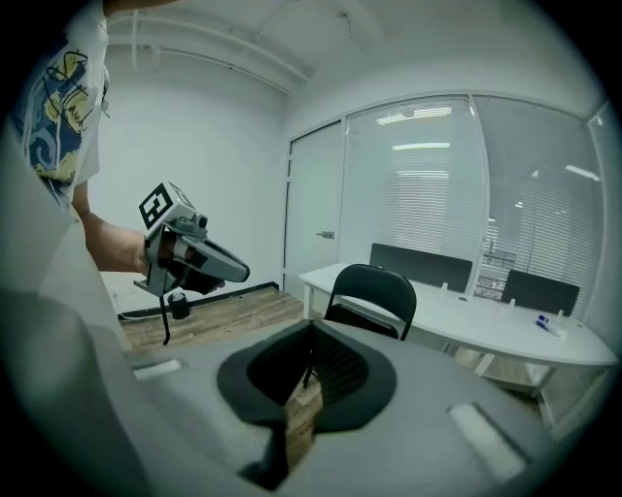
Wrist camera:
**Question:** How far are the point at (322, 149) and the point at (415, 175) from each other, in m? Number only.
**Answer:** 1.10

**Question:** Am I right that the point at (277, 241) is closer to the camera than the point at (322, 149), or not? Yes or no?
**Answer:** no

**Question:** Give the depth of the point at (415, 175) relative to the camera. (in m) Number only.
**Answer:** 0.93

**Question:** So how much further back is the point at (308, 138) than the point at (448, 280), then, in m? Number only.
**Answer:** 0.89

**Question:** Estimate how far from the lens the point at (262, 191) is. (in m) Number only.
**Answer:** 1.91

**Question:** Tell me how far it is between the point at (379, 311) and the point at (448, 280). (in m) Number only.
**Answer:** 0.65

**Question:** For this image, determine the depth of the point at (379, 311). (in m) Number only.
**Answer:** 0.64

